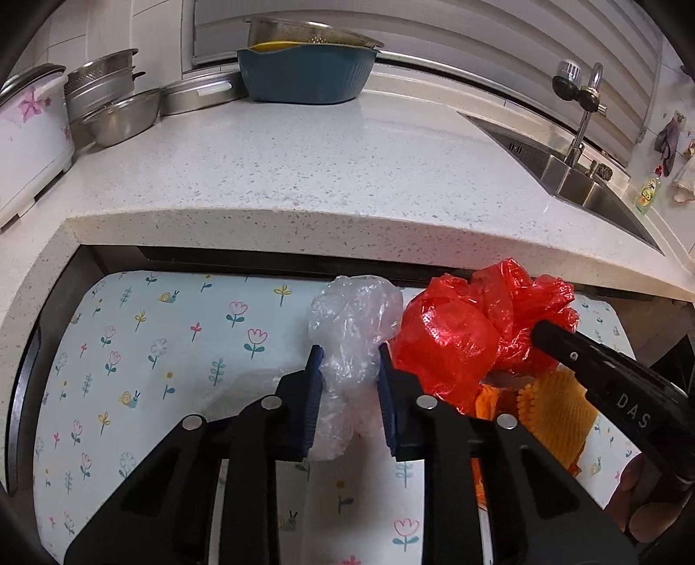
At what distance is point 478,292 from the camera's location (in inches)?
5.98

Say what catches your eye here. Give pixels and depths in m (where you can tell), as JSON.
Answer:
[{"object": "clear plastic bag", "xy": [352, 343]}, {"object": "flowered desk", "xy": [174, 348], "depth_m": 0.167}]

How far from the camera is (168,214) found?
164 mm

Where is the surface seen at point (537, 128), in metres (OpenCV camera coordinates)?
(0.573, -0.465, 0.556)

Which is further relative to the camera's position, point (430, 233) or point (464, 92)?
point (464, 92)

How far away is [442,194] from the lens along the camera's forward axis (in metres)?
0.204

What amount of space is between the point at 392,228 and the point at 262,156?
0.144 metres

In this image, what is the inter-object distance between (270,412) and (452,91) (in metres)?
0.755

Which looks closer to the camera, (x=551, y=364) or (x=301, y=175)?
(x=551, y=364)

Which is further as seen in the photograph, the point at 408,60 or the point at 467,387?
the point at 408,60

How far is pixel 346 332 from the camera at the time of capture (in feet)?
0.372

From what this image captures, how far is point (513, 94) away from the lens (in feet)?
1.738

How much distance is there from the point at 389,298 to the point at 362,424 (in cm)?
6.3

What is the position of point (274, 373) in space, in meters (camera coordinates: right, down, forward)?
(-0.049, 0.061, 0.167)

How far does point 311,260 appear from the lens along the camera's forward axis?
0.676 ft

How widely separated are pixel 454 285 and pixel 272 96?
435 millimetres

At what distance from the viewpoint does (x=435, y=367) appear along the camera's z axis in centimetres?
11.7

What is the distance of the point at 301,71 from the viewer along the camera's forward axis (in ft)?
1.041
